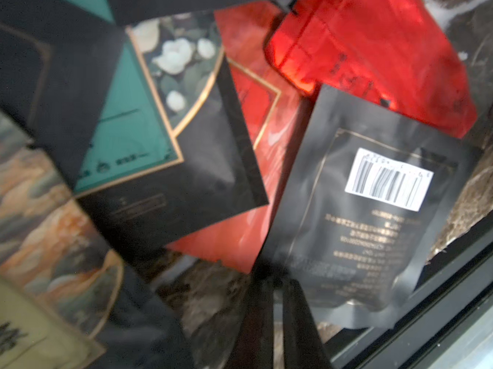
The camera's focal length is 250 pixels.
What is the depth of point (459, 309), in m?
0.153
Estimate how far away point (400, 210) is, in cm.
9.9
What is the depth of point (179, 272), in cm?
8.2
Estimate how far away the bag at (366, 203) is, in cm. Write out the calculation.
Real size ≈ 7.9 cm
Edge pixels: (324, 307), (403, 116)
Size in the image = √((403 − 324)² + (307 − 116)²) = 207 px
Depth = focal length × real size ÷ size in the image = 250 × 7.9 ÷ 207 = 9.5 cm
